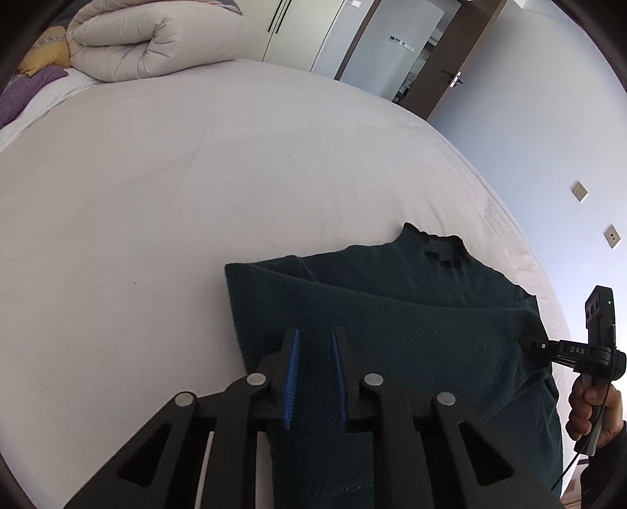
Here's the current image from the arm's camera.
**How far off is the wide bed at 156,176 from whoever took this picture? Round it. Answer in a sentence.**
The camera is separated from the wide bed at 156,176 by 20 centimetres.

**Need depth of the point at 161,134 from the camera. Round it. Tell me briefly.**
The point at 161,134 sits 25 centimetres from the camera.

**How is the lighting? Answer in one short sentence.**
The room is lit with soft, fairly even light.

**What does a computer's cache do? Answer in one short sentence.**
It keeps frequently used data close at hand so it can be accessed faster.

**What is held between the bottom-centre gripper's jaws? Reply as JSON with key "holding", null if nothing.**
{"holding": null}

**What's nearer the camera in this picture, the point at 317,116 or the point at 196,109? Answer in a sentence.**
Between the point at 317,116 and the point at 196,109, the one more in the foreground is the point at 196,109.

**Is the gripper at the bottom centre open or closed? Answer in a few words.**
It is open.

